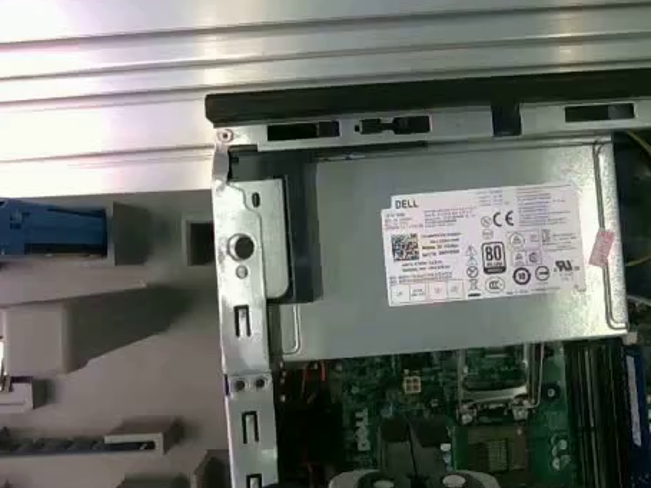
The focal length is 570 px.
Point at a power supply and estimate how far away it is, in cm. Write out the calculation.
Position in the image: (462, 249)
Edges: (288, 255), (619, 232)
Size in the image = sqrt((619 - 288)^2 + (255 - 232)^2) = 332 px
True size: about 12.9 cm
Distance from the camera = focal length * true size / size in the image = 570 * 12.9 / 332 = 22.1 cm
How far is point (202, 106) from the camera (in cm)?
38.1
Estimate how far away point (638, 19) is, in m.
0.39
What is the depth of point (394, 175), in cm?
22.0
